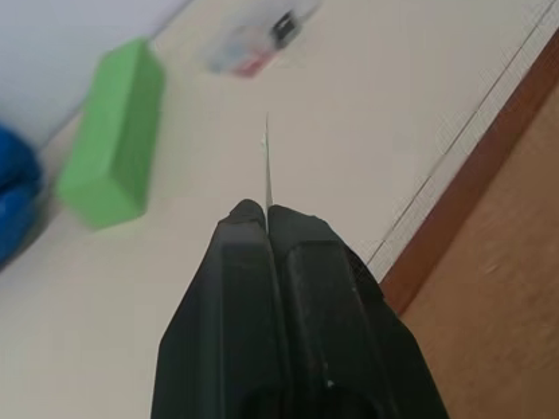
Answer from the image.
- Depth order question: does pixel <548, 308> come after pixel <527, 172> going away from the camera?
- no
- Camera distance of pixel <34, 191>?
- 46.9 cm
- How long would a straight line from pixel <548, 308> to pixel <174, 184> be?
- 28.4 cm
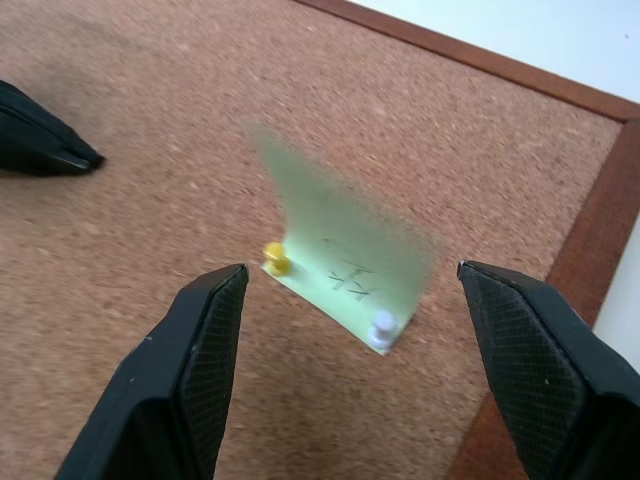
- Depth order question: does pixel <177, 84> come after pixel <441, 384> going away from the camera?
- yes
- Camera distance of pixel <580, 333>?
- 6.7 cm
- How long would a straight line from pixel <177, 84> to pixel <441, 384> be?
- 18.7 cm
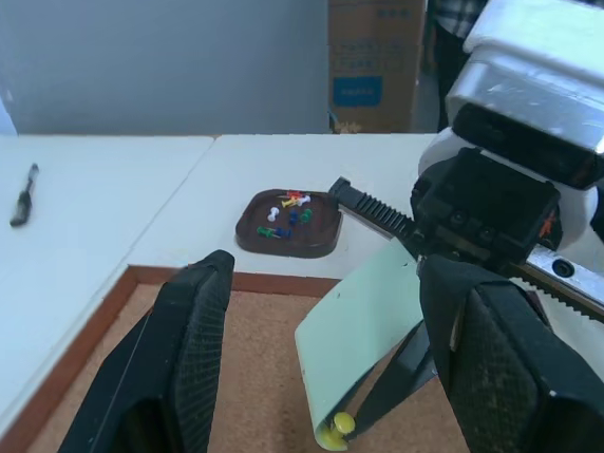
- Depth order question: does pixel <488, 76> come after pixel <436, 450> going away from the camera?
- no
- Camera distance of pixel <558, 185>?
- 14.2 cm
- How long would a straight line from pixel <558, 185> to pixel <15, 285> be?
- 38.0 cm
